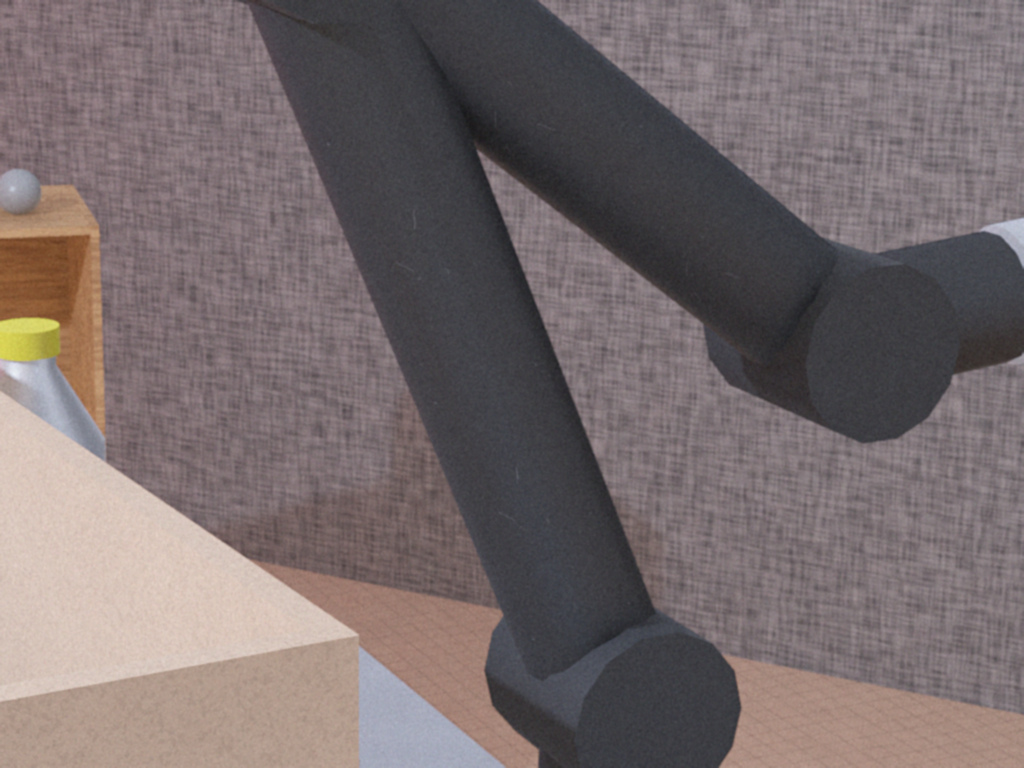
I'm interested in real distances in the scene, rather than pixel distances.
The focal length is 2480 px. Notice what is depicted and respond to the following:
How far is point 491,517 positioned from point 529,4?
0.17 m

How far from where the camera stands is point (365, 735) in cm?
114.9

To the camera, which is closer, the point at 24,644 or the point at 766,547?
the point at 24,644

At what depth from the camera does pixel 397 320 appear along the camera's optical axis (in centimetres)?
78.1

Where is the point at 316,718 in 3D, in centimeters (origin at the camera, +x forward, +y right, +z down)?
(64.8, -5.1, 8.7)

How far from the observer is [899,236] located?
139.94 inches

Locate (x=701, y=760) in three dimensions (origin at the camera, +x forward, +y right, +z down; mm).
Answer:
(841, 64, 128)

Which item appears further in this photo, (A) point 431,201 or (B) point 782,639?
(B) point 782,639

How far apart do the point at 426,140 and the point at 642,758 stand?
0.23 m

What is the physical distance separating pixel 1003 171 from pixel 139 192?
151.5 cm

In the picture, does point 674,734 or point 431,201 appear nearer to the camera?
point 431,201

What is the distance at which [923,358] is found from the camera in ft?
2.84

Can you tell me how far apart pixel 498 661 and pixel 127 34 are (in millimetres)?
3410

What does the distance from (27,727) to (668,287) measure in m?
0.31

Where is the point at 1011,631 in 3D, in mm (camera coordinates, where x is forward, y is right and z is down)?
(3601, 726, 359)

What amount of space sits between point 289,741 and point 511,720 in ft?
0.76

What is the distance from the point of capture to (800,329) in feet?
2.78

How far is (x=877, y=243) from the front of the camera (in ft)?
11.72

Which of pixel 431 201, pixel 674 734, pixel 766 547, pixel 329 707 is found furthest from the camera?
pixel 766 547

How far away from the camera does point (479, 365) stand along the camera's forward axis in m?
0.78

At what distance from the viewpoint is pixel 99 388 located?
2309 millimetres

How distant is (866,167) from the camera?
355.6cm

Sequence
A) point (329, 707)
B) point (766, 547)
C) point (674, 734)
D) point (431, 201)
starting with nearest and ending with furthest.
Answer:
point (329, 707) < point (431, 201) < point (674, 734) < point (766, 547)
